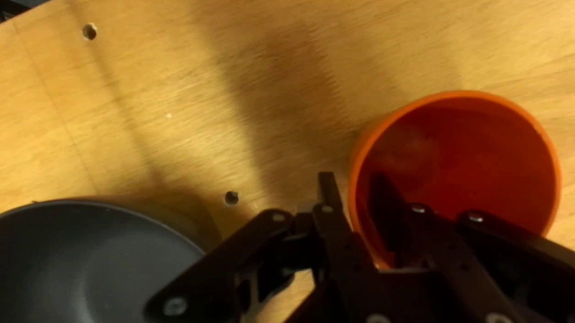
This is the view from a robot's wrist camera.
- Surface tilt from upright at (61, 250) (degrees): 34
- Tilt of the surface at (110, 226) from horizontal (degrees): 46
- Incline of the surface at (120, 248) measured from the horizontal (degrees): 7
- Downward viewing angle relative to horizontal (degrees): 79
